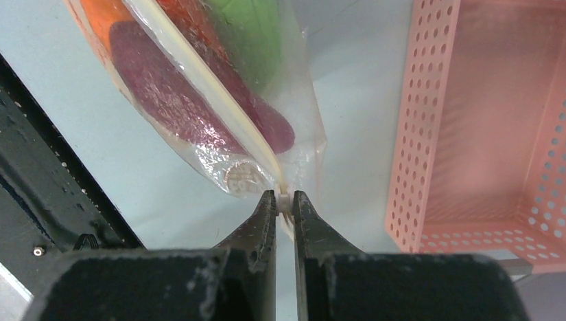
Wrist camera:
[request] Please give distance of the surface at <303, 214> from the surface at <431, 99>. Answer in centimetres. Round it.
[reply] 21
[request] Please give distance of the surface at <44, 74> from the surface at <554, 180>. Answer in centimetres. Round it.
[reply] 56
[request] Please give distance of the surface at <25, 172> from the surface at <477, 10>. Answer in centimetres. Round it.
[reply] 49
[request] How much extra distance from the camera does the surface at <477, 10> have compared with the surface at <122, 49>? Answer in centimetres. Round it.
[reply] 16
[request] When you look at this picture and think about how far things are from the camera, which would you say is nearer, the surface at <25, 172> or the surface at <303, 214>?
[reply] surface at <303, 214>
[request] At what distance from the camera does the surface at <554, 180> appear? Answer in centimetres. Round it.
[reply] 34
